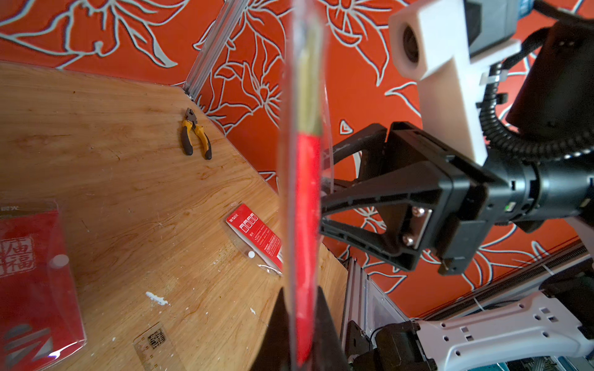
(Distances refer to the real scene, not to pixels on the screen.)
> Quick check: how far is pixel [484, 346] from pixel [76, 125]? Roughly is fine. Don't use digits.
Twenty-eight inches.
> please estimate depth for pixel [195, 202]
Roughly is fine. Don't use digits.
Sixteen inches.
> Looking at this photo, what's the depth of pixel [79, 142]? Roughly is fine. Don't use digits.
Twelve inches.
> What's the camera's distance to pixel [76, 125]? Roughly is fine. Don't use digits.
Thirteen inches.
